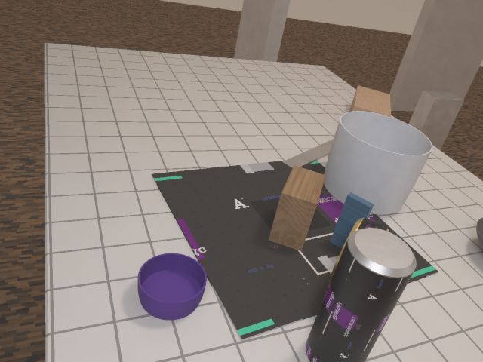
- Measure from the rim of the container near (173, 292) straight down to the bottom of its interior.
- 2.0 cm
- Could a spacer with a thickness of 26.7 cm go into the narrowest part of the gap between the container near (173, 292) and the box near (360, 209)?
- no
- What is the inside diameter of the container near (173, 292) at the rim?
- 5.9 cm
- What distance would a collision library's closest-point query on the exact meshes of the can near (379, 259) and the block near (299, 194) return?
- 11.1 cm
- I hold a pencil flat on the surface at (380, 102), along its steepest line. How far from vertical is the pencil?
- 90 deg
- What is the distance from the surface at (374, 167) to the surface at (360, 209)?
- 9.8 cm
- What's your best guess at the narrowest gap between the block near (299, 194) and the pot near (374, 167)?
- 7.0 cm
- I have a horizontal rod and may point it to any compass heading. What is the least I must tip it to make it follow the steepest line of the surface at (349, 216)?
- 90 deg
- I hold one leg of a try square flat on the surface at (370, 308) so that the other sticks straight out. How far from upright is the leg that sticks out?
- 90 deg
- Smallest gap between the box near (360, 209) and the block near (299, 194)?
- 3.0 cm
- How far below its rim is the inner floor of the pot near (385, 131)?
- 9.7 cm
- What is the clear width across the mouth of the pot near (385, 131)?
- 13.2 cm
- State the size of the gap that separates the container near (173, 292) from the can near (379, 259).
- 10.4 cm
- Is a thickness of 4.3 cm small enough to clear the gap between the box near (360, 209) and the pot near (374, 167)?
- yes
